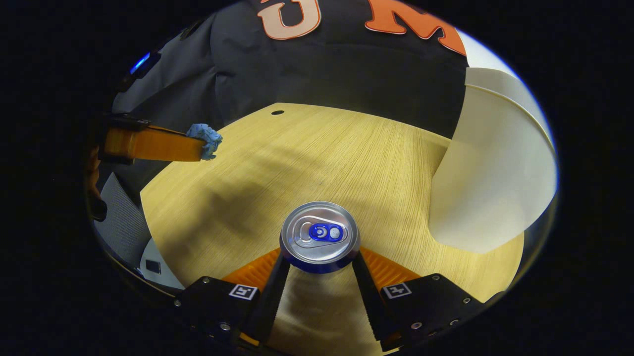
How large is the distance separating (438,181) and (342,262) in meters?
0.231

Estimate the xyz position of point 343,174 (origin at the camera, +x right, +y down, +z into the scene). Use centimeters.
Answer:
(4.6, -1.5, 28.4)

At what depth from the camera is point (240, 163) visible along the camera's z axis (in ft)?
1.048

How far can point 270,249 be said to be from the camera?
18.7 centimetres

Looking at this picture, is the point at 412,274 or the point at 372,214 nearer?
the point at 412,274

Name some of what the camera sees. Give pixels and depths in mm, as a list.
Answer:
- blue pop can (319, 235): 110 mm

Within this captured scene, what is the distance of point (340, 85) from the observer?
478 millimetres

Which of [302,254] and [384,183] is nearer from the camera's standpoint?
[302,254]

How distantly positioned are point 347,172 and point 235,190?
8.23 inches

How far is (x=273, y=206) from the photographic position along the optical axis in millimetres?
237

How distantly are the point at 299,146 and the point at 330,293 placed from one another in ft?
1.068

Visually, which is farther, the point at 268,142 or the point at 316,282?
the point at 268,142

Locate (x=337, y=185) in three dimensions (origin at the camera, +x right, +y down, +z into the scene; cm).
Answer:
(3.3, 0.7, 26.5)

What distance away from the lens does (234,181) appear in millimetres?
279

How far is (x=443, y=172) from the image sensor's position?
0.205 meters

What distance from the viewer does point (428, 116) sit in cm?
39.5

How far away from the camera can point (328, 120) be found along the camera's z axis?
1.510ft

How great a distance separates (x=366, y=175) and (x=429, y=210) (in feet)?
0.446
